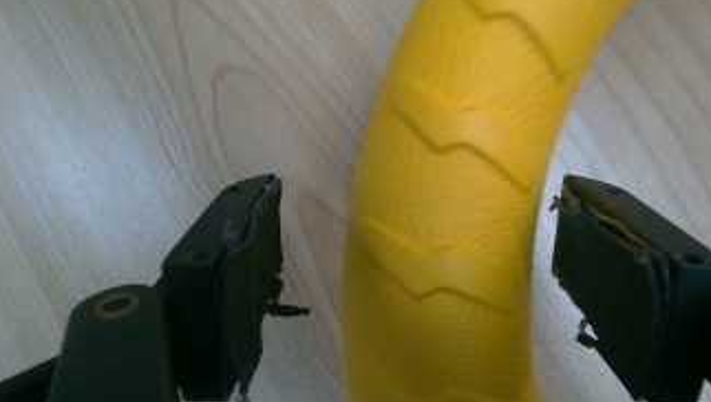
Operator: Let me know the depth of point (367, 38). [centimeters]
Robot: 13.3 centimeters.
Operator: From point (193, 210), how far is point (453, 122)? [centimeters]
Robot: 8.2 centimeters.
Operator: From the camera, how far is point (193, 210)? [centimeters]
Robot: 13.7 centimeters.
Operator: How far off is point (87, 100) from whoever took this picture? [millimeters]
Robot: 141 millimeters.
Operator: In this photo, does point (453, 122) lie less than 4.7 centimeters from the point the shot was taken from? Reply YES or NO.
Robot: NO.
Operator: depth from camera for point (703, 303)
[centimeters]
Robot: 6.5 centimeters.
